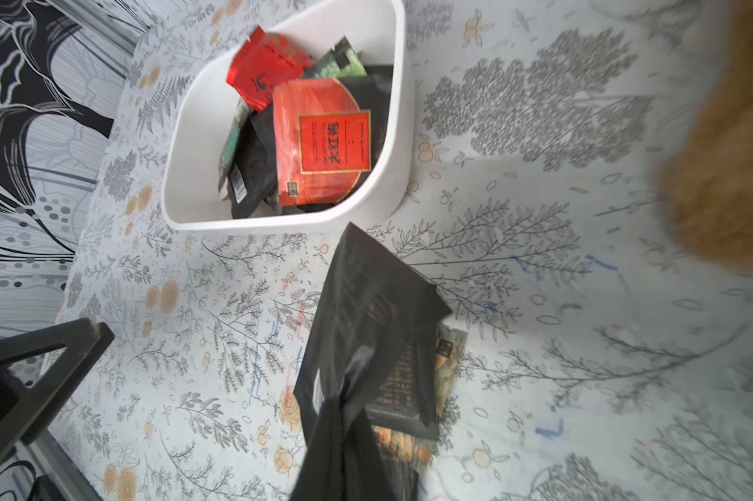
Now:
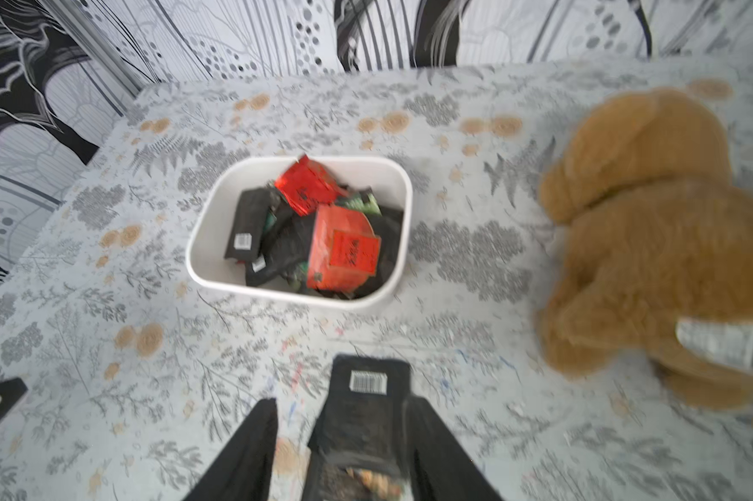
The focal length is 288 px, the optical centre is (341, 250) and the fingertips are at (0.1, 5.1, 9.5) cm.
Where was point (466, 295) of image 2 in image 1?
[522, 168]
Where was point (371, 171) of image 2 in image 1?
[346, 14]
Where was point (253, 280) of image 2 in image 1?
[238, 214]
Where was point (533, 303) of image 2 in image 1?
[653, 152]
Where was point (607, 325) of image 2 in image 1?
out of view
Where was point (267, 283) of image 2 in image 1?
[252, 213]
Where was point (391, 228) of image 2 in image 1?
[381, 89]
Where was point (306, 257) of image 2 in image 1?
[275, 167]
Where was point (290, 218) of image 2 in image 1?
[248, 119]
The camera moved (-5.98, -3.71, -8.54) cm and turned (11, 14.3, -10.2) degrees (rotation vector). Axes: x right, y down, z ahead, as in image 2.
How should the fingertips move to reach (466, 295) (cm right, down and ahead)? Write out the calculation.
Match in image 1: (522, 168)
Lens distortion: small, but non-square pixels can throw off triangulation
Depth by eye ~ 29.7 cm
Right of the camera ~ 13.0 cm
Down from the camera ~ 4.3 cm
Offset = (right, down, depth) - fingertips = (13.0, 4.3, 29.7) - (0.1, 5.1, 9.5) = (12.9, -0.8, 20.2) cm
Between the fingers? no
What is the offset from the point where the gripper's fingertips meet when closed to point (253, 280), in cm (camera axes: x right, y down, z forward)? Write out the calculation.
Match in image 1: (238, 214)
Lens distortion: small
With the camera's turn undone = (238, 214) rotated by (-11, -14.3, 10.2) degrees = (153, 242)
Disparity in x = 153 - 253 = -100 px
Pixels from centre = 153 - 341 = -188 px
Depth = (focal length * move right - pixels from centre * move ahead) / disparity = (288 * (-5.98) - (-188) * (-8.54)) / (-100) = (-1722.24 - 1605.52) / (-100) = -3327.76 / (-100) = 33.3 cm
Right of the camera ~ -10.2 cm
Down from the camera ~ 3.3 cm
Offset = (right, down, depth) - fingertips = (-10.2, 3.3, 33.3) - (0.1, 5.1, 9.5) = (-10.3, -1.8, 23.8) cm
Between the fingers? no
